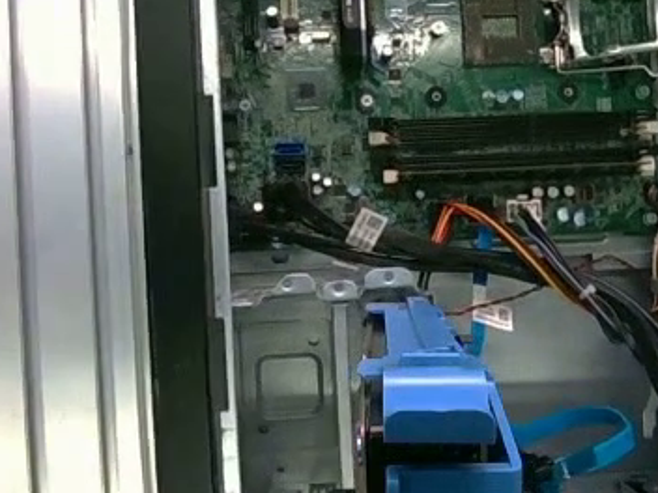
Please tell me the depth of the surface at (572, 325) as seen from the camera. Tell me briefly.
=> Around 0.425 m.
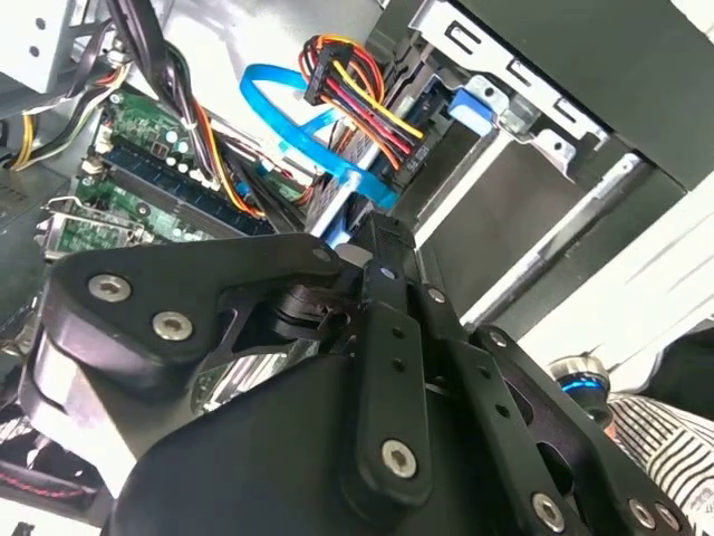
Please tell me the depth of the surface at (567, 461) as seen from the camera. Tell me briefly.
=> Around 0.095 m.
